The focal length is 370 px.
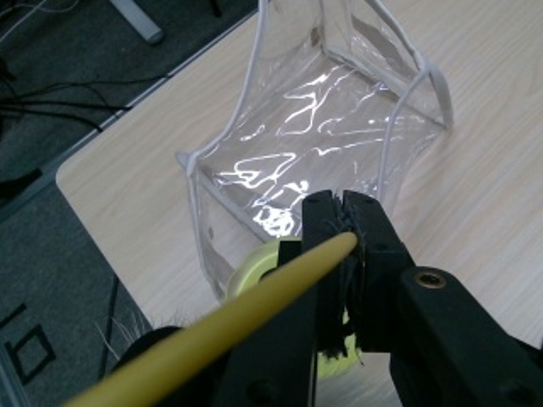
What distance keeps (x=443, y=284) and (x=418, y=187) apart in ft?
1.183

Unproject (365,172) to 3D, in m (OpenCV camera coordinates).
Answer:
(0.111, -0.037, 0.423)

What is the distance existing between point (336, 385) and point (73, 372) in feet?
3.308

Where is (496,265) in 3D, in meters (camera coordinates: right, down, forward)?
(0.232, 0.064, 0.359)

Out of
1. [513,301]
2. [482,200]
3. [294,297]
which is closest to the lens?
[294,297]

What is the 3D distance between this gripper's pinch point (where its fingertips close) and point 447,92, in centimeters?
24.2

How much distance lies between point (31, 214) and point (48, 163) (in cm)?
19.3

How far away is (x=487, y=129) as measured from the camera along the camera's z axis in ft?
1.341

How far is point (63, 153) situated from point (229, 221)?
1.191 m

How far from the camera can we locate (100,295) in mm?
1153

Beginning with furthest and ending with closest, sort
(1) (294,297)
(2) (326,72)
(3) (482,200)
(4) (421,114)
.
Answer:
(2) (326,72), (4) (421,114), (3) (482,200), (1) (294,297)

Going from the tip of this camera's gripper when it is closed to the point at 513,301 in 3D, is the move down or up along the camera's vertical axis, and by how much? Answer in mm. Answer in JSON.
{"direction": "down", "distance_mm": 90}

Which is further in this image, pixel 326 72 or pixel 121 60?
pixel 121 60

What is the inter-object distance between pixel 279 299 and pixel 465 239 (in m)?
0.369

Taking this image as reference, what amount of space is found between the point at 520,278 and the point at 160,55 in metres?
1.453

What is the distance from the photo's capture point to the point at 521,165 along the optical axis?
0.387 meters

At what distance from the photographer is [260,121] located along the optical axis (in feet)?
1.562

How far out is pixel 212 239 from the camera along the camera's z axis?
433mm

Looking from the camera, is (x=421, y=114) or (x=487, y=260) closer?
(x=487, y=260)

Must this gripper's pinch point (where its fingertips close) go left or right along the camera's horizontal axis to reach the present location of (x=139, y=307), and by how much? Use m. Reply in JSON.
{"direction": "left", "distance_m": 0.165}

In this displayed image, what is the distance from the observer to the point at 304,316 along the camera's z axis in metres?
0.065

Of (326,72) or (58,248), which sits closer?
(326,72)

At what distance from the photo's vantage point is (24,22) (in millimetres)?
1672

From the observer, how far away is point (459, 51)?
45.1cm

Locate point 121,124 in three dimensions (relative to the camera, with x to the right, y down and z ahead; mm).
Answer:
(-203, -108, 522)

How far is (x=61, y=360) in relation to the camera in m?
1.109

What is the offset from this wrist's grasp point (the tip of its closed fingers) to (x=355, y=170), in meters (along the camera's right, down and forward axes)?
(0.079, -0.046, 0.314)
